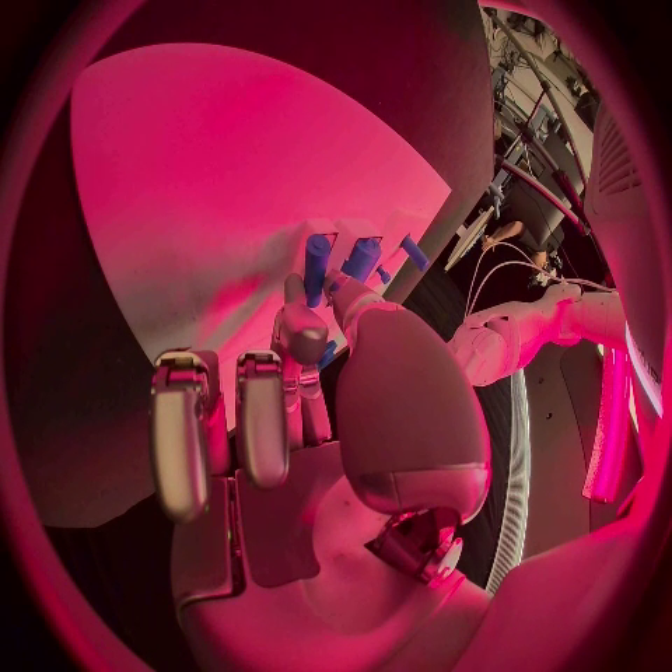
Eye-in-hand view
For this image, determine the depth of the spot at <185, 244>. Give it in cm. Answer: Depth: 6.8 cm.
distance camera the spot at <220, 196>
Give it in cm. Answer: It's about 6.7 cm away.
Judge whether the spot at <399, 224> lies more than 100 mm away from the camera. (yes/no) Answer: yes
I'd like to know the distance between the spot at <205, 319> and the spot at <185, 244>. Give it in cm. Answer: Straight line: 4.8 cm.
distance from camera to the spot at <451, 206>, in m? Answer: Maybe 0.305 m.
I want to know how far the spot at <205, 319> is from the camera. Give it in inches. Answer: Estimated at 4.2 in.
